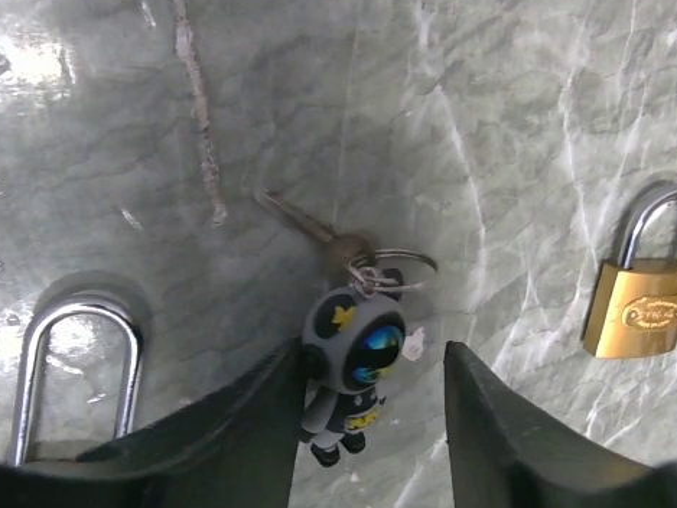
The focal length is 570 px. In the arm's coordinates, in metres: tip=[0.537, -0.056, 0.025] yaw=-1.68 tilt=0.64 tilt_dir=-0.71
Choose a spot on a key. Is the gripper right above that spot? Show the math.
Key: at (309, 225)
Going straight down, the gripper lands at: (374, 350)
Offset right in the image ≈ -0.014 m
Offset up in the image ≈ 0.033 m
Image right, in the arm's axes = (cos(yaw), sin(yaw)) = (cos(-1.68), sin(-1.68)) = (-0.109, -0.994)
Image up, in the arm's axes = (-sin(yaw), cos(yaw)) = (0.994, -0.109)
Move = offset right · image right + offset up · image up = -0.014 · (-0.109, -0.994) + 0.033 · (0.994, -0.109) = (0.034, 0.010) m
Goal = tip + move = (0.537, -0.056) + (0.034, 0.010) = (0.571, -0.046) m
Length of the move = √(0.034² + 0.010²) = 0.035 m
Lined up (within 0.02 m)? 0.035 ≥ 0.02, so no
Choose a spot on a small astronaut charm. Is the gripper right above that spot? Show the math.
Small astronaut charm: at (348, 374)
Going straight down, the gripper lands at: (374, 350)
Offset right in the image ≈ -0.010 m
Offset up in the image ≈ 0.001 m
Image right, in the arm's axes = (cos(yaw), sin(yaw)) = (cos(-1.68), sin(-1.68)) = (-0.109, -0.994)
Image up, in the arm's axes = (-sin(yaw), cos(yaw)) = (0.994, -0.109)
Move = offset right · image right + offset up · image up = -0.010 · (-0.109, -0.994) + 0.001 · (0.994, -0.109) = (0.002, 0.010) m
Goal = tip + move = (0.537, -0.056) + (0.002, 0.010) = (0.539, -0.046) m
Length of the move = √(0.002² + 0.010²) = 0.010 m
Lined up (within 0.02 m)? 0.010 < 0.02, so yes
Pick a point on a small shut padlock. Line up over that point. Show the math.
Small shut padlock: at (644, 295)
Going straight down, the gripper lands at: (374, 350)
Offset right in the image ≈ 0.092 m
Offset up in the image ≈ 0.003 m
Image right, in the arm's axes = (cos(yaw), sin(yaw)) = (cos(-1.68), sin(-1.68)) = (-0.109, -0.994)
Image up, in the arm's axes = (-sin(yaw), cos(yaw)) = (0.994, -0.109)
Move = offset right · image right + offset up · image up = 0.092 · (-0.109, -0.994) + 0.003 · (0.994, -0.109) = (-0.007, -0.092) m
Goal = tip + move = (0.537, -0.056) + (-0.007, -0.092) = (0.530, -0.148) m
Length of the move = √((-0.007)² + (-0.092)²) = 0.092 m
Lined up to begin with (within 0.02 m)? 0.092 ≥ 0.02, so no
